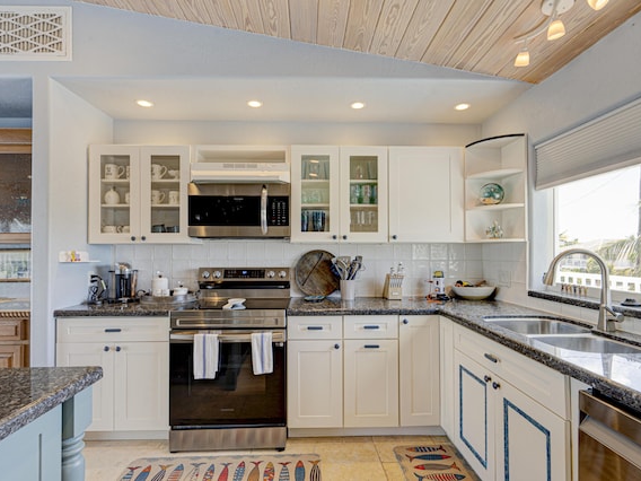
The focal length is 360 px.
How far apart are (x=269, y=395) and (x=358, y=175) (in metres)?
1.77

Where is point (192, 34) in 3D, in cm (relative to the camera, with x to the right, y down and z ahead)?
(-83, -133, 230)

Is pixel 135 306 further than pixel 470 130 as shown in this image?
No

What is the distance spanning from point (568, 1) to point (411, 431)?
104 inches

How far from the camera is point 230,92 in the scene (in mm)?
2502

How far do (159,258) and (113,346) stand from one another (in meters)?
0.86

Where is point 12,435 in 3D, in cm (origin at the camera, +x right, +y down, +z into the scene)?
(-67, 43, 77)

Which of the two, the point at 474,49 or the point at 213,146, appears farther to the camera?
the point at 213,146

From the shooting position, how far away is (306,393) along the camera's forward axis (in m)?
2.44

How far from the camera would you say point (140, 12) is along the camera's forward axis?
229cm

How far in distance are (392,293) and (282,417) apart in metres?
1.24

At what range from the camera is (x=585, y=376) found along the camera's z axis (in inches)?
45.9

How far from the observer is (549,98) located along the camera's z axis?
2250 millimetres

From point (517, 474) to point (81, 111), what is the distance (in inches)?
137

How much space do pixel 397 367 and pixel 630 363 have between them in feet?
4.61

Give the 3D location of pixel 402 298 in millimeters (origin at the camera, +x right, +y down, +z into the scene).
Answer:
(685, 487, 2979)

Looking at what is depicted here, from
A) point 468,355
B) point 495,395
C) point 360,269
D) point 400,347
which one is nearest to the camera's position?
point 495,395

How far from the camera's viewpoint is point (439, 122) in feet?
10.3

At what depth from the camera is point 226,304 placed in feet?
8.67

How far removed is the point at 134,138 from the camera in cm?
307

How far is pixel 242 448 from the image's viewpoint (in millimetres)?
2354

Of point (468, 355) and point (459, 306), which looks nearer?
point (468, 355)

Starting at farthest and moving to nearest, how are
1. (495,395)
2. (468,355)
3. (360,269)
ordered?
(360,269) → (468,355) → (495,395)
